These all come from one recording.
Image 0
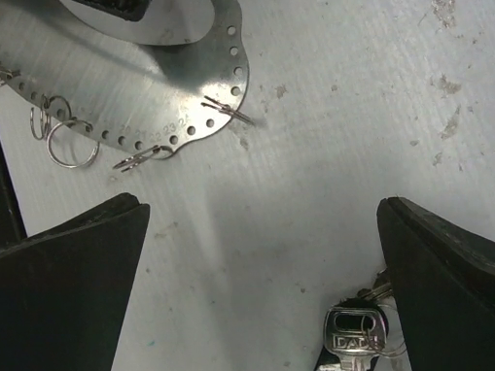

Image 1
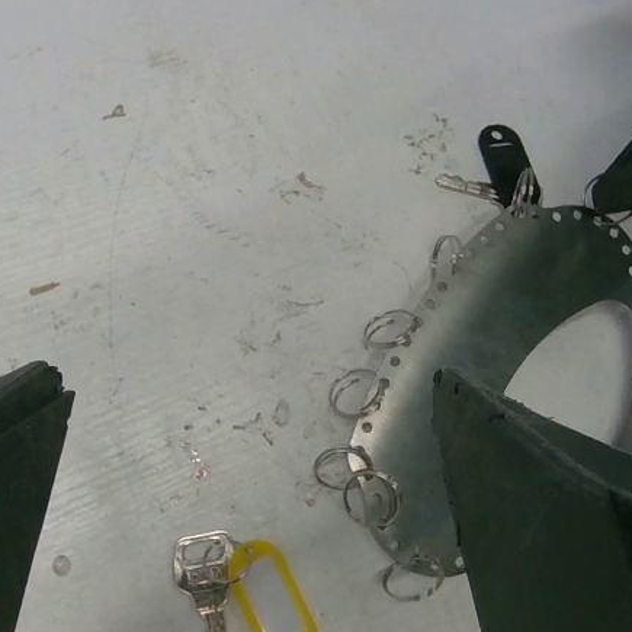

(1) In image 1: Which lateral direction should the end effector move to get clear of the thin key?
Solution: right
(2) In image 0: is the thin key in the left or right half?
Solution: right
